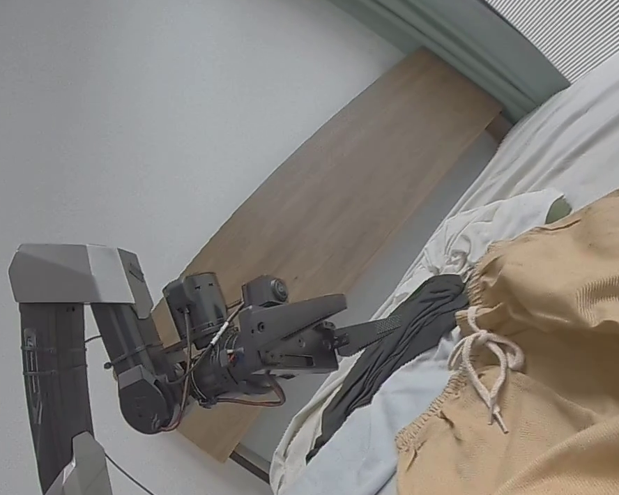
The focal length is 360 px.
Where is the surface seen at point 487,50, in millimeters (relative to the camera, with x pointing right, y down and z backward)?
(552, -707, -1106)

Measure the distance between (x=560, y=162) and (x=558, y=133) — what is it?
0.22 meters

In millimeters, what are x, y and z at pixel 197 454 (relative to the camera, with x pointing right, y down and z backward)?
(-349, 558, -930)

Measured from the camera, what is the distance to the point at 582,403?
0.16m

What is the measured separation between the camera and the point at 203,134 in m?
1.16

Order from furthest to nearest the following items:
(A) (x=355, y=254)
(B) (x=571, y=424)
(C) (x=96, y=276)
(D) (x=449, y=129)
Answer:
(D) (x=449, y=129) > (A) (x=355, y=254) > (C) (x=96, y=276) > (B) (x=571, y=424)

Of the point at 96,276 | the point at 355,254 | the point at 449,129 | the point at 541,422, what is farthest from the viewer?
the point at 449,129

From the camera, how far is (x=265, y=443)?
90.6 centimetres

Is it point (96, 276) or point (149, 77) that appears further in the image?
point (149, 77)

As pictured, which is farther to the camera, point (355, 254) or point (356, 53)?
point (356, 53)

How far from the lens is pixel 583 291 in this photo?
0.17m

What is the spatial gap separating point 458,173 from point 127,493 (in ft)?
4.74

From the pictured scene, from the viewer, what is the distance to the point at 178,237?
1067 millimetres

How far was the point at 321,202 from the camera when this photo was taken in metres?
1.07

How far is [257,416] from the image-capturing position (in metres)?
0.88

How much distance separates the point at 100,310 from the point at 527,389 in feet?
1.30

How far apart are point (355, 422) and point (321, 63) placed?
4.029 feet

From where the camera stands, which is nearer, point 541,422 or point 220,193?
point 541,422

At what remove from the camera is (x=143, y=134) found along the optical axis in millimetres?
1144

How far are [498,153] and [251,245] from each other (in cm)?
81.2

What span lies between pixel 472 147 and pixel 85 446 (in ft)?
4.36

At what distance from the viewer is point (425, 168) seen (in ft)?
3.73

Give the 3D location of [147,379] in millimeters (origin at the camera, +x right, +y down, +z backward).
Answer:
(-158, 115, -325)
